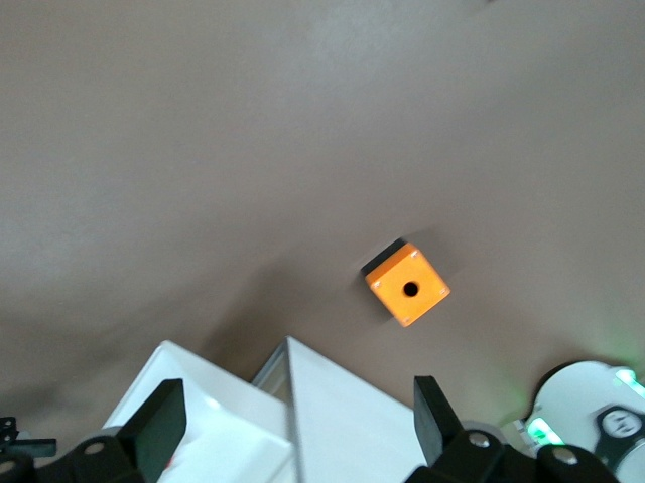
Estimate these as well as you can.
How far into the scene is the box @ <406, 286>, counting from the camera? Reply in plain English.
Maybe 49.3 centimeters.
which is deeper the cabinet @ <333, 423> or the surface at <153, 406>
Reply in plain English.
Looks like the cabinet @ <333, 423>.
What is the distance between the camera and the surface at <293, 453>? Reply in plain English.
Around 33.9 centimeters.
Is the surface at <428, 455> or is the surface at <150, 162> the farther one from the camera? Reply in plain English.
That's the surface at <150, 162>.
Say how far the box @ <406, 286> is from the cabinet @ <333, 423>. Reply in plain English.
Looks like 18.5 centimeters.
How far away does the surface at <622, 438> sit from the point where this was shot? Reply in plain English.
The camera is 49.9 centimeters from the surface at <622, 438>.
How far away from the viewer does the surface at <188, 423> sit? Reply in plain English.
It's 38.0 centimeters away.
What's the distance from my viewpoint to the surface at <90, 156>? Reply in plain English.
Looks like 46.1 centimeters.
